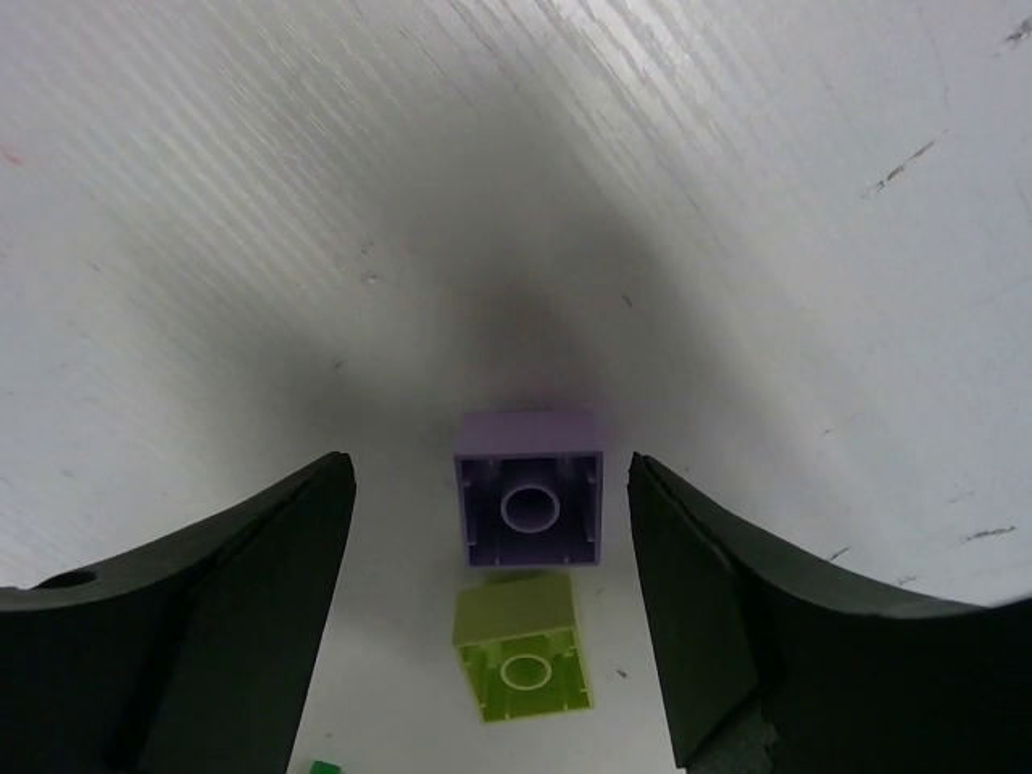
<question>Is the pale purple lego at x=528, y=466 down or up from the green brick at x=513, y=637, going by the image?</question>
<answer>up</answer>
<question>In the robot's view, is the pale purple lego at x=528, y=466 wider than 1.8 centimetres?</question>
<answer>Yes.</answer>
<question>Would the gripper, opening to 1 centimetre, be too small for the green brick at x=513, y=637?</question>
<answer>Yes.</answer>
